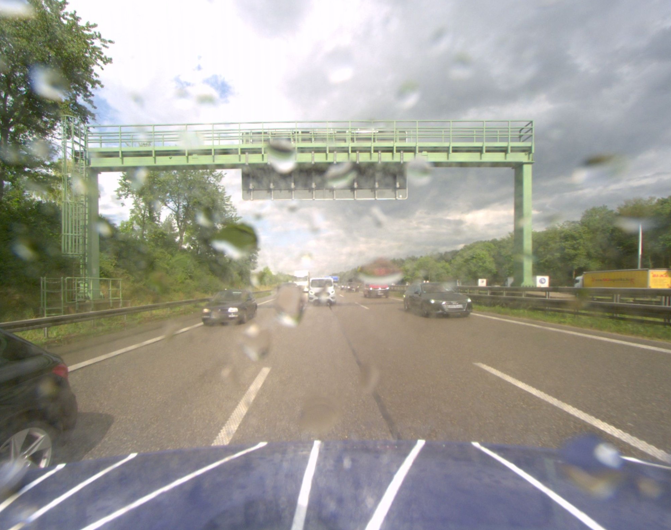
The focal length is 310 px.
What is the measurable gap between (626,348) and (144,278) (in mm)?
25350

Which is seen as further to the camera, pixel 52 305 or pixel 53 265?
pixel 53 265

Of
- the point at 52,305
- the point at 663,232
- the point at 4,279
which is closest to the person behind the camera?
the point at 4,279

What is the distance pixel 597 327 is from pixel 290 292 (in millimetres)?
24909

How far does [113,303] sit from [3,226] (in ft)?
21.3

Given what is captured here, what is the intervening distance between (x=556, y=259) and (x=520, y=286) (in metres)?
70.9

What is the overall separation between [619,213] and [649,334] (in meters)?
89.9

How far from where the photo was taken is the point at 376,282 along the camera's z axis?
31.4m

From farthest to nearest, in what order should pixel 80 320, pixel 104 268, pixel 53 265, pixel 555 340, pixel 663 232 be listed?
1. pixel 663 232
2. pixel 104 268
3. pixel 53 265
4. pixel 80 320
5. pixel 555 340

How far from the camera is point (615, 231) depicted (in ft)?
257

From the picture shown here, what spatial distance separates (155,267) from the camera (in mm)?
24758

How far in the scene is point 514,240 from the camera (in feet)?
49.6

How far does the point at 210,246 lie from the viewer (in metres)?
39.4

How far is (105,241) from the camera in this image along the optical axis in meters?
19.5

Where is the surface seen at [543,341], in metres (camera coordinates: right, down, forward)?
(5.34, 2.00, 8.17)

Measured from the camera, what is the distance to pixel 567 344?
7720 mm

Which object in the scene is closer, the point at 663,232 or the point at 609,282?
the point at 609,282

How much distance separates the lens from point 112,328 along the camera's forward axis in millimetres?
11507

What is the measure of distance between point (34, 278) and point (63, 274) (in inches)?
85.1

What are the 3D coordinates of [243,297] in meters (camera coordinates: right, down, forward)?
(-4.10, 1.43, 13.13)

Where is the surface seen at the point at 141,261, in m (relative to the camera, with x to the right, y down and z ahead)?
(-14.71, -0.26, 22.36)

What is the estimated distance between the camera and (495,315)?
1358 cm

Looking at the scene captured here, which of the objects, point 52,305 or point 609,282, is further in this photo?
point 609,282
